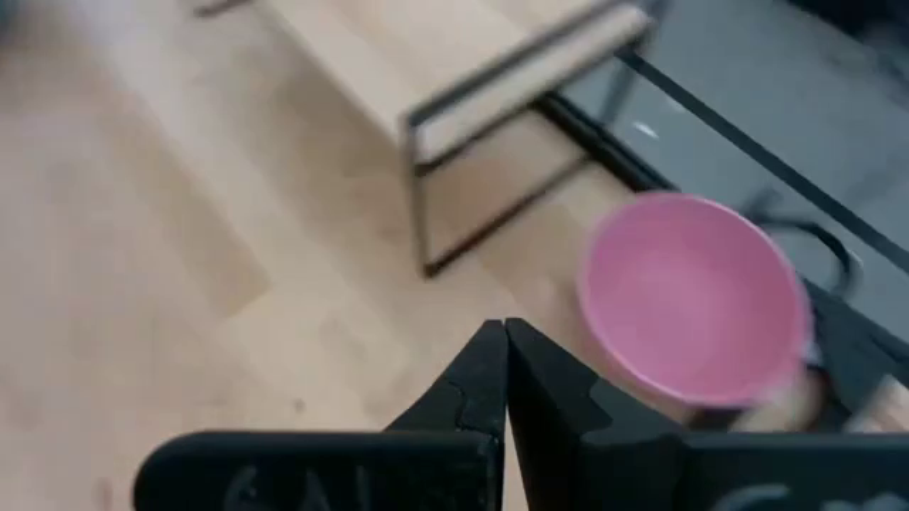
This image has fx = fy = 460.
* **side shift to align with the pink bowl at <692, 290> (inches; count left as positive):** -7.0
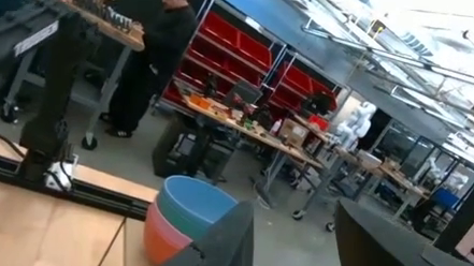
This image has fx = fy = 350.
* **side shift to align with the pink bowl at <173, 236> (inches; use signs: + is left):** 5.2
